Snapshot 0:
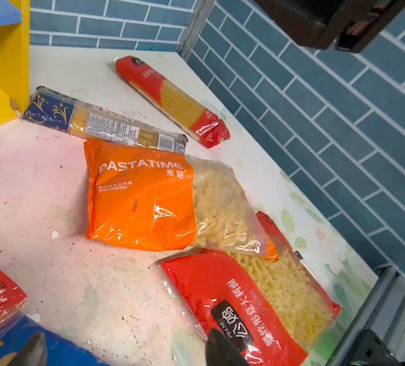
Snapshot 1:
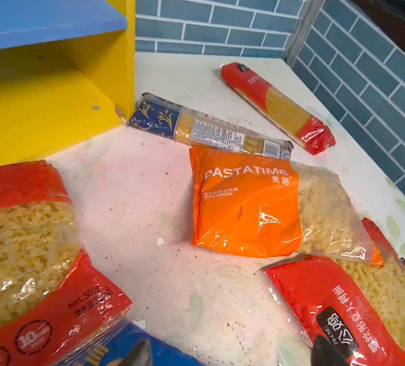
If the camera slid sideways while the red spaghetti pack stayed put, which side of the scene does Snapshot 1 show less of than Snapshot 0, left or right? right
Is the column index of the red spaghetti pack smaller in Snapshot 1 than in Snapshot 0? no
